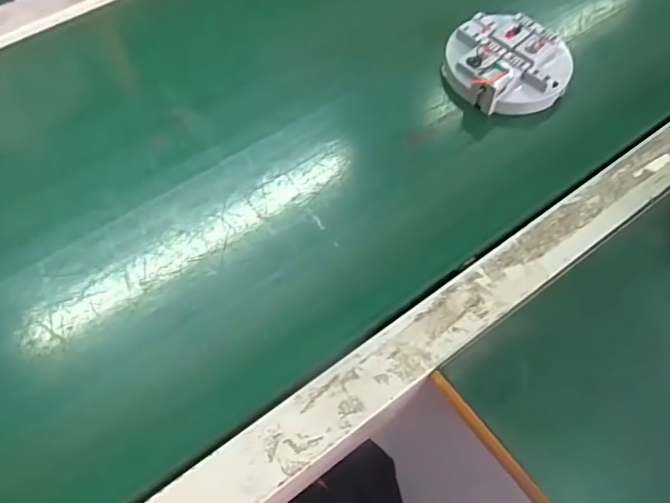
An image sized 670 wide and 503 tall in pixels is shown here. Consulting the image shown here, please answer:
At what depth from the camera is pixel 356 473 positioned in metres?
0.522

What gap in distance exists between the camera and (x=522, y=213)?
0.432m

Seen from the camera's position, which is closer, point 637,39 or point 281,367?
point 281,367

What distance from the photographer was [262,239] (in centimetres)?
40.1

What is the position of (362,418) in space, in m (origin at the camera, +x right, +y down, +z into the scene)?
(0.017, 0.100, 0.336)

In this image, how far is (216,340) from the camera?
1.244 feet

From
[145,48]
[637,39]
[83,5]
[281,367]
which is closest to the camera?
[281,367]

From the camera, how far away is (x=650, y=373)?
0.384m

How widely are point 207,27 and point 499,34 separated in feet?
1.500

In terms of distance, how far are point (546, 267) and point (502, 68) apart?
0.171 m

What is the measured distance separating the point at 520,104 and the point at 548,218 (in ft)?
0.358

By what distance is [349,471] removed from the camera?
1.699 feet

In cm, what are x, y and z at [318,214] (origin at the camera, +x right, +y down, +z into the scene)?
(-1.2, -2.6, 40.7)

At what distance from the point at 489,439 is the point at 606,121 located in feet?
1.003

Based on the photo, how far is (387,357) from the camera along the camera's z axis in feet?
1.163

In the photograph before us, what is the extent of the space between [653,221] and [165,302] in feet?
1.138

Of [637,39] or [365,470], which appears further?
[637,39]

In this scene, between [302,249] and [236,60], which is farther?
[236,60]

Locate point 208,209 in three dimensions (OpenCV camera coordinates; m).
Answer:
(-0.093, -0.031, 0.416)

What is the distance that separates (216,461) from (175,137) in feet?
0.838

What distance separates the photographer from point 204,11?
77.8 cm

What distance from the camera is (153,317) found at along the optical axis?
375 millimetres

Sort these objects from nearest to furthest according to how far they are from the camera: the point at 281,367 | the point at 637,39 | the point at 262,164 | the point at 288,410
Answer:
the point at 288,410, the point at 281,367, the point at 262,164, the point at 637,39
